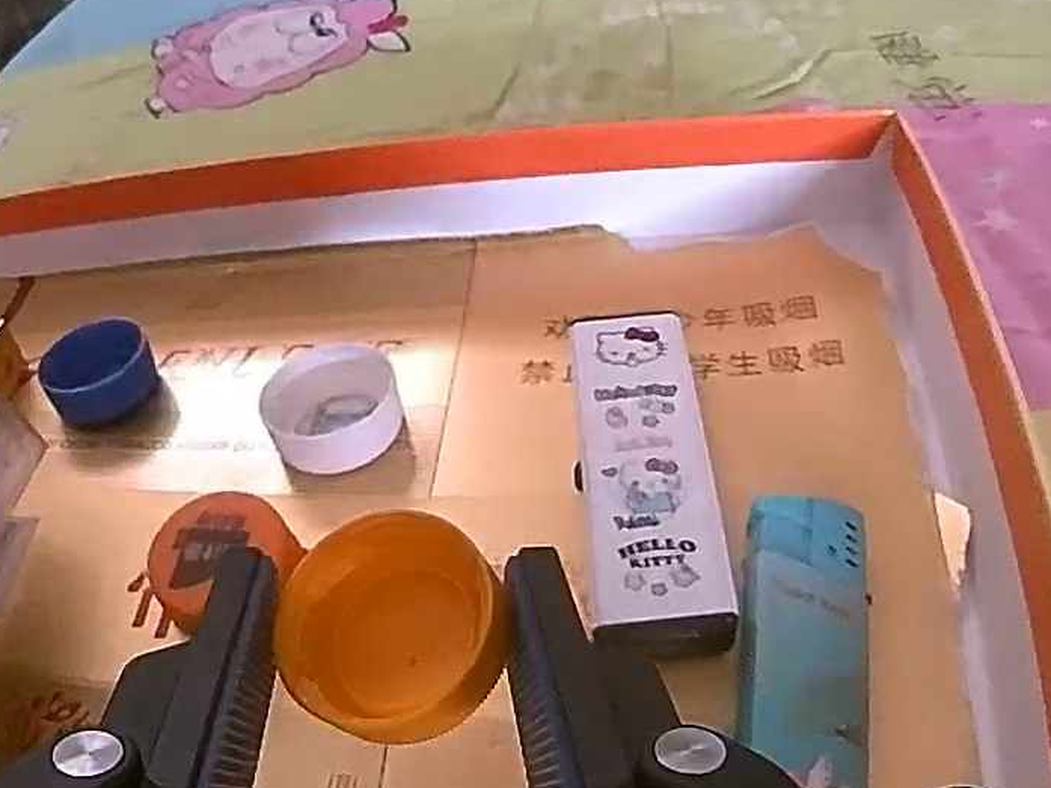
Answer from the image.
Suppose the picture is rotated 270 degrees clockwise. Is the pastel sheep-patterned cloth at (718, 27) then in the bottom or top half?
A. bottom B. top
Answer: B.
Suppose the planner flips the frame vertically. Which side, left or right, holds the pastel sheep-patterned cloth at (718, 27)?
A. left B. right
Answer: B.
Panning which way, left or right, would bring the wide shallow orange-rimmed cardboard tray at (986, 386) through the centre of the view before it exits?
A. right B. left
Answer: A.
